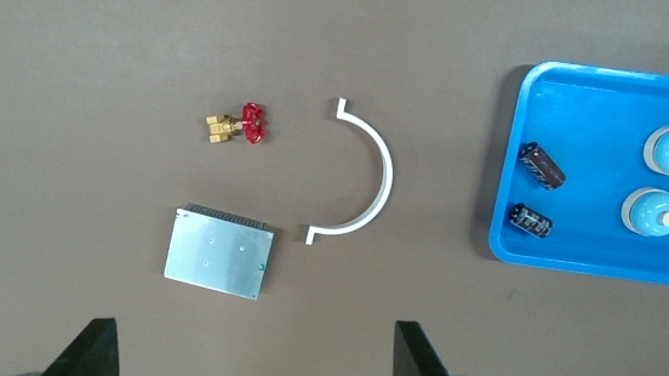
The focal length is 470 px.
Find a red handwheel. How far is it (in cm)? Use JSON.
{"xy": [252, 120], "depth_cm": 58.5}
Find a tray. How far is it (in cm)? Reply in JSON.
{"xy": [592, 115], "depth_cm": 60.8}
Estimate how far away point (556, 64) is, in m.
0.570
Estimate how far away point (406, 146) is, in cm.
62.5
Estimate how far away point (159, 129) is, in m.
0.632
